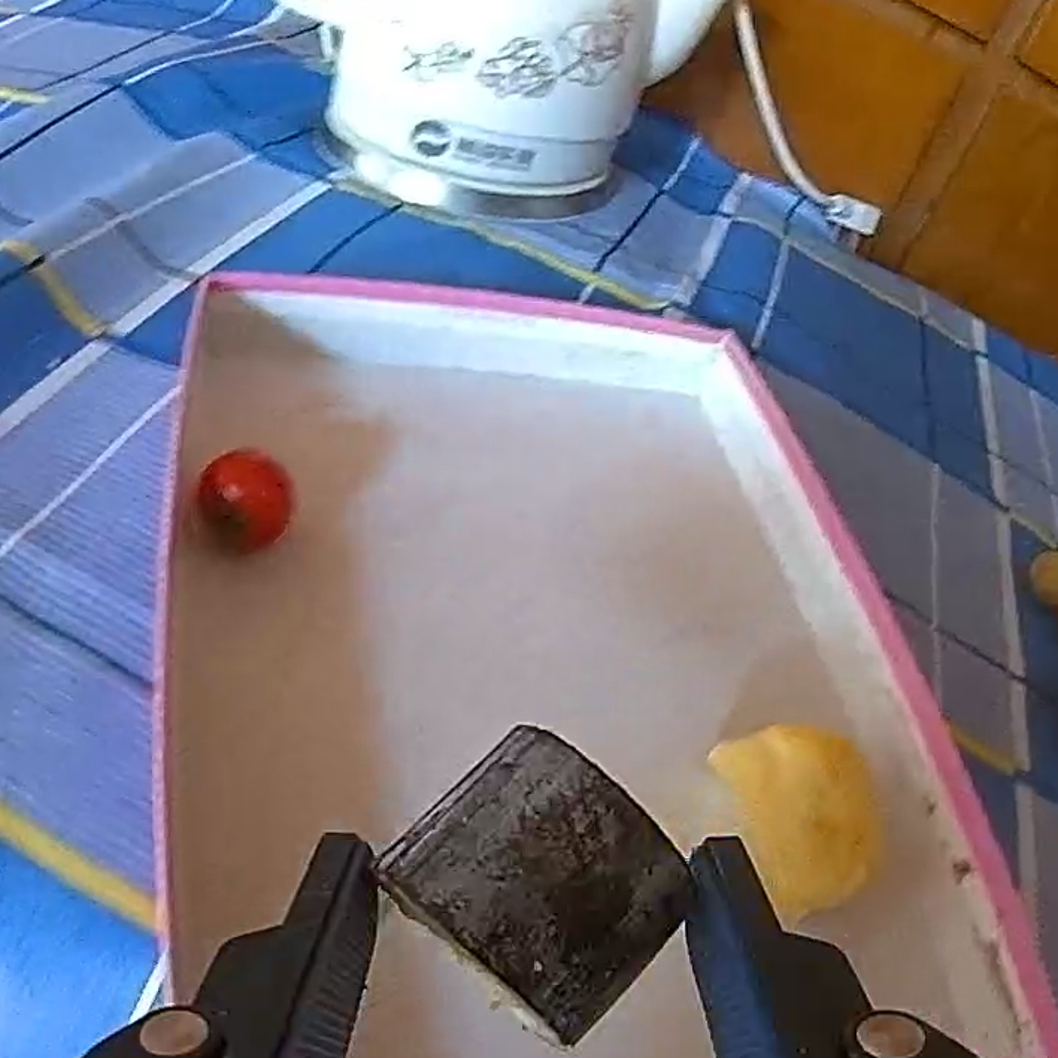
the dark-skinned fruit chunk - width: 3.4 centimeters
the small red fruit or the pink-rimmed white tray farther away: the pink-rimmed white tray
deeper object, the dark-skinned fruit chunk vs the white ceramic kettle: the white ceramic kettle
